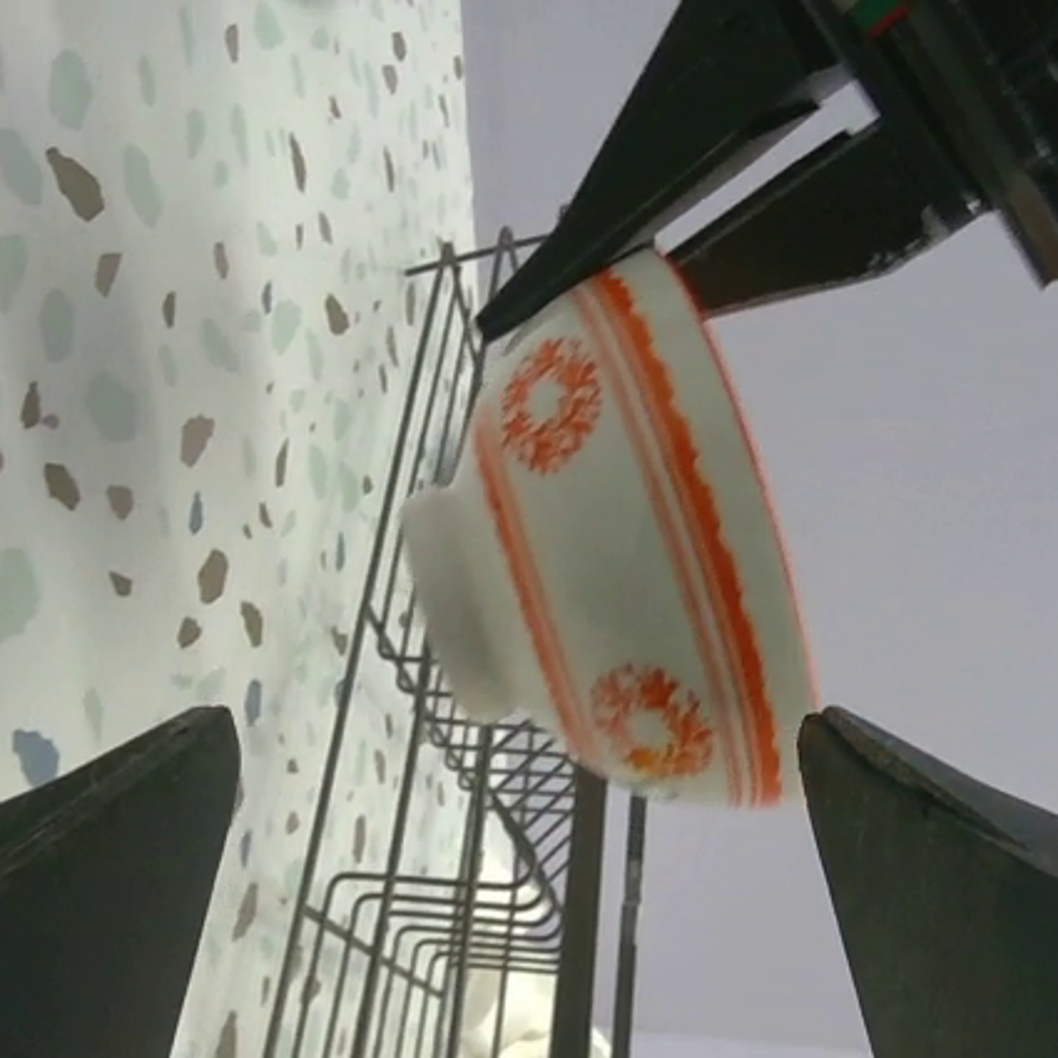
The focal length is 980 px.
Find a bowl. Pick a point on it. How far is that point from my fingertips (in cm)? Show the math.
Where the fingertips would meet: at (513, 730), depth ≈ 14.9 cm
Bowl: at (606, 591), depth ≈ 16.2 cm
Forward = object depth − fingertip depth = 16.2 − 14.9 = 1.3 cm
Right of the fingertips ≈ 1.5 cm
Down from the fingertips ≈ -2.1 cm
Total distance = √(forward² + right² + down²) = √(1.3² + 1.5² + (-2.1)²) = 2.9 cm
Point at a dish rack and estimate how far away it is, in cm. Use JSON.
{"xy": [429, 934], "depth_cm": 54.1}
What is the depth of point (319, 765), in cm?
37.7
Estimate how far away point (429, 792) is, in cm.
53.6
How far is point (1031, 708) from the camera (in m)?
0.683
